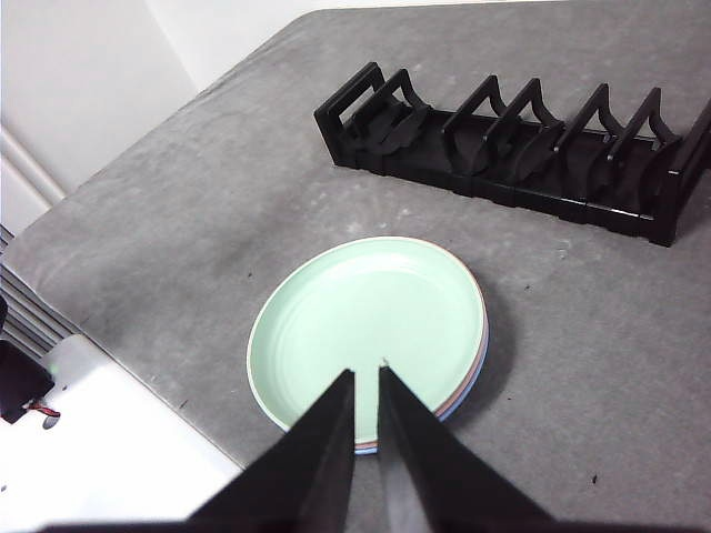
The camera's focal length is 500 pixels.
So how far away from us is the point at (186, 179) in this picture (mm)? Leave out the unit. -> 764
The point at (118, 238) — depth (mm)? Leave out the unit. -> 708
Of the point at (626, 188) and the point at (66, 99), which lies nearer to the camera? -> point at (626, 188)
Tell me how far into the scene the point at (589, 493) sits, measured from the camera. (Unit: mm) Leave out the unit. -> 317
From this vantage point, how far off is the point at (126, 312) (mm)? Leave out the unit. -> 589
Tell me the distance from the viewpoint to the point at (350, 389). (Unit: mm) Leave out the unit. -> 113
